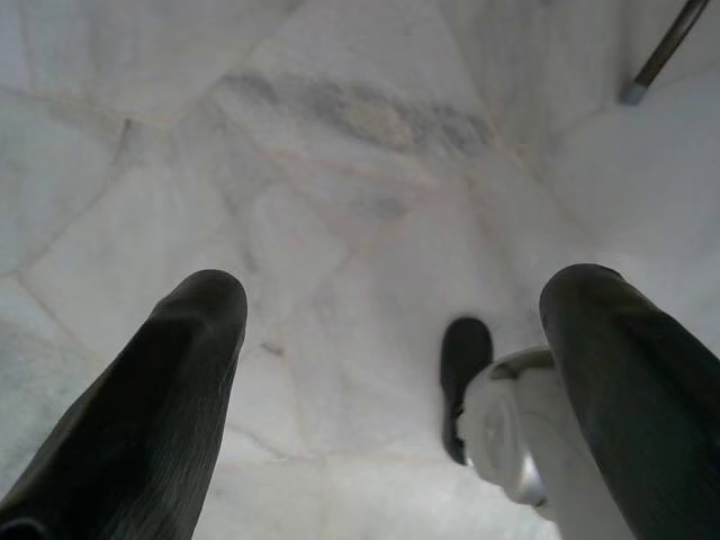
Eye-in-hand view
depth of the point at [290, 417] (mm)	613
distance between the point at [83, 361] and the point at [290, 417] (mm)	305
measured depth of the point at [497, 458] (mm)	274
viewer distance to the point at [248, 425] (mm)	616
